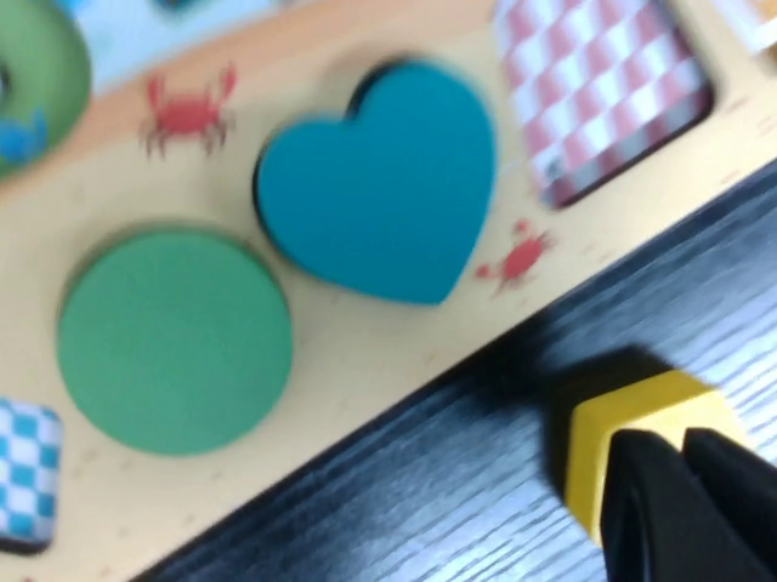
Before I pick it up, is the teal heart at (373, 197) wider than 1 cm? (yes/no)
yes
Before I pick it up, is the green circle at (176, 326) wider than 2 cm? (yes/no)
yes
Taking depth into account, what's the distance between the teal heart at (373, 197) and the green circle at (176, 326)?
3.5 cm
